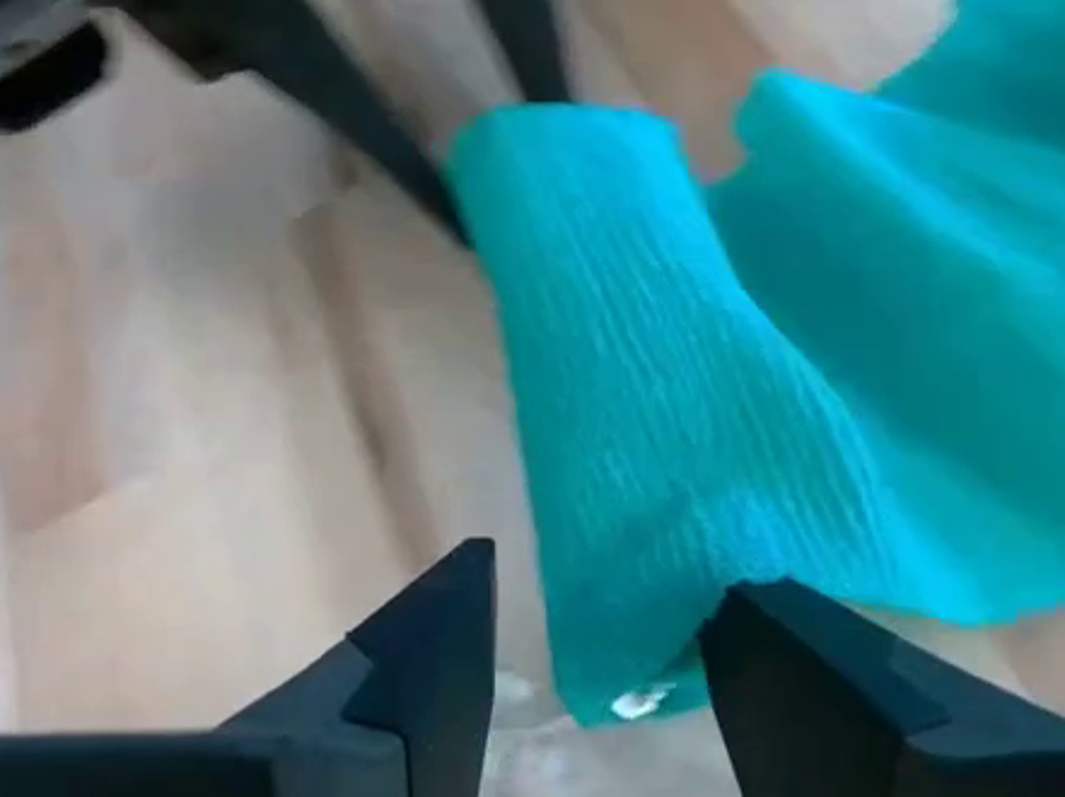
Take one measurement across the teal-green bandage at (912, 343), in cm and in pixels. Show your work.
Actual size ≈ 9.5 cm
Endpoints: (854, 94), (978, 621)
Size in the image = √((978 − 854)² + (621 − 94)²) = 541 px
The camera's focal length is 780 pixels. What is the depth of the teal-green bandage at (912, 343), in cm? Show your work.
Distance from the camera = focal length × actual size / size in the image = 780 × 9.5 / 541 = 13.7 cm
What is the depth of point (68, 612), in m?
0.168
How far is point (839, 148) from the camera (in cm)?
13.6
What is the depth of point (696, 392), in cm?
10.8
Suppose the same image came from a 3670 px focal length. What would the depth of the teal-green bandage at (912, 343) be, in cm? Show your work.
Distance from the camera = focal length × actual size / size in the image = 3670 × 9.5 / 541 = 64.4 cm
